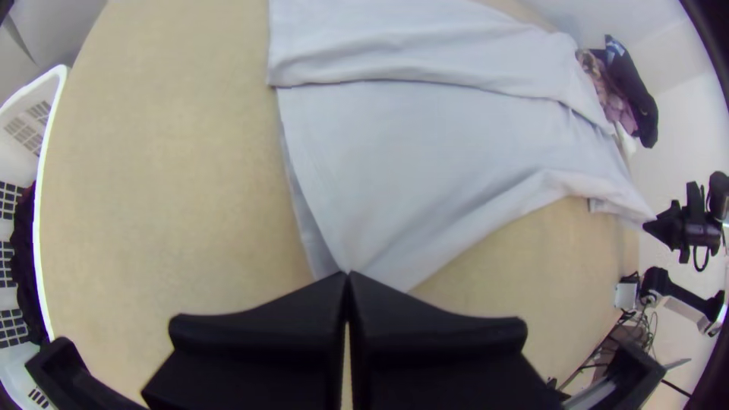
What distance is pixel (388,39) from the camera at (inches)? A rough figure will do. Depth: 9 inches.
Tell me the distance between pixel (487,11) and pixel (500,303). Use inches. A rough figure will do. Somewhere around 18 inches.
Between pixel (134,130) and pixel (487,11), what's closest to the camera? Pixel (134,130) is the nearer one.
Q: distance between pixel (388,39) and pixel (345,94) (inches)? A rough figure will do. roughly 4 inches
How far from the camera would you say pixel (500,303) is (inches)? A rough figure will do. Estimated at 9 inches.
